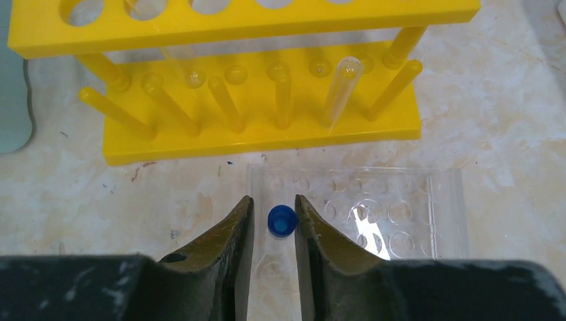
- Please tell me the depth of the surface at (266, 21) as seen from the camera.
(1) 13.7 centimeters
(2) 28.6 centimeters
(3) 6.6 centimeters
(4) 59.4 centimeters
- 1
- How far is it from the surface at (232, 54) over to the surface at (516, 96)?
(1) 32.5 centimeters
(2) 68.4 centimeters
(3) 22.4 centimeters
(4) 47.2 centimeters
- 3
- Tell me the distance from the viewpoint to the surface at (516, 96).
(1) 54.5 centimeters
(2) 14.4 centimeters
(3) 22.4 centimeters
(4) 35.0 centimeters
- 3
- Work out how far the surface at (232, 54) is from the camera's viewpoint.
(1) 10.0 centimeters
(2) 22.0 centimeters
- 2
- Need to know the nearer one: the surface at (47, 17) or the surface at (282, 143).
(1) the surface at (282, 143)
(2) the surface at (47, 17)
- 2
